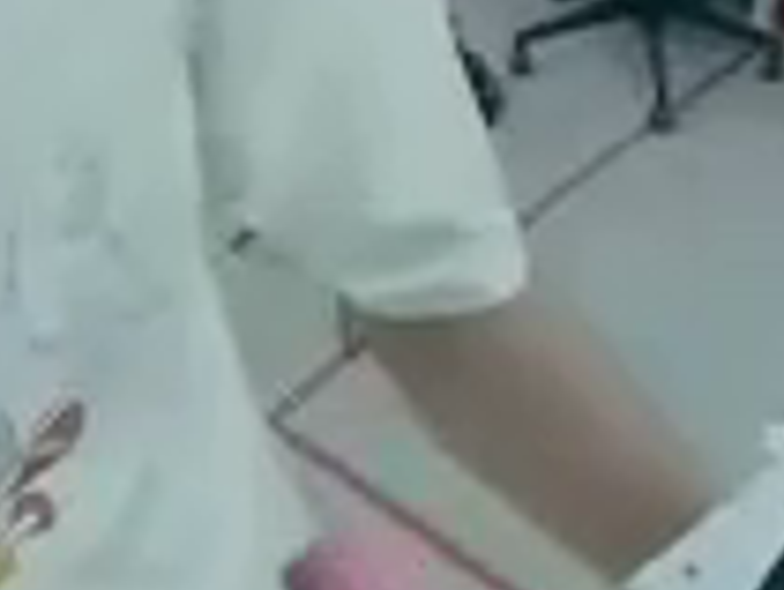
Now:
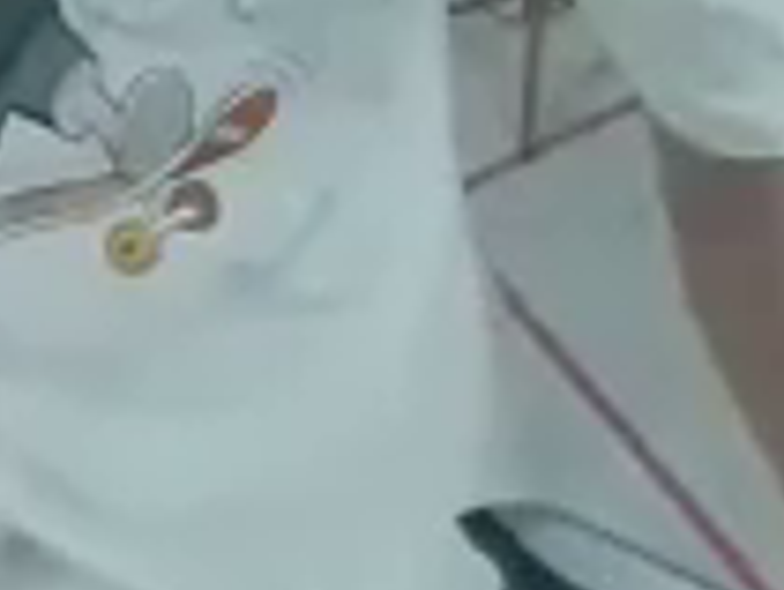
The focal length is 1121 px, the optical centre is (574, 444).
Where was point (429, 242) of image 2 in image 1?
[247, 497]
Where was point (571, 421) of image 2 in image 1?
[445, 585]
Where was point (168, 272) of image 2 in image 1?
[25, 575]
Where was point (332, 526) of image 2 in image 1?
out of view
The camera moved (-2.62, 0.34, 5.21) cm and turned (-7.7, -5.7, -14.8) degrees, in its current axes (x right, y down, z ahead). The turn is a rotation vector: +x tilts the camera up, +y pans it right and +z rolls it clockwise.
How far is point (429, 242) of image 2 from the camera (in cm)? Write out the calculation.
In image 1: (247, 497)
Lens distortion: small
Without the rotation = (247, 497) rotated by (7.7, 5.7, 14.8) degrees = (379, 278)
Disparity in x = 379 - 429 = -50 px
Pixels from centre = 379 - 574 = -195 px
Depth = (focal length · move right - pixels from centre · move ahead) / disparity = (1121 · (-2.62) - (-195) · 5.21) / (-50) = (-2937.02 - (-1015.95)) / (-50) = -1921.07 / (-50) = 38.4 cm
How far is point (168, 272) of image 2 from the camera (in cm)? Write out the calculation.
In image 1: (25, 575)
Lens distortion: too large to triangulate
Depth by eye ≈ 31.5 cm
